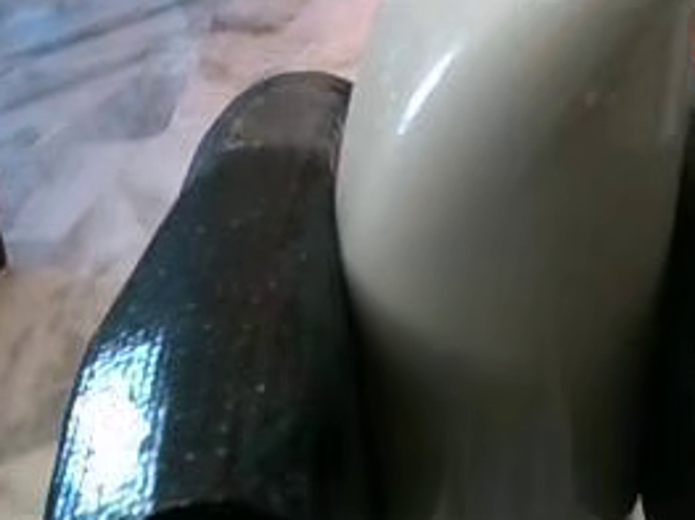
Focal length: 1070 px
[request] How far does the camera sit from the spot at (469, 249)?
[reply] 6.2cm
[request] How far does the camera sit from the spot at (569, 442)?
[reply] 7.2cm
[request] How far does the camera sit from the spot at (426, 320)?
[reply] 6.7cm
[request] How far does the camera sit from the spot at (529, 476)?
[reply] 7.4cm
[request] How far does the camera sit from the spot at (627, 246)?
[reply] 6.4cm
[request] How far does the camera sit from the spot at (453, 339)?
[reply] 6.7cm
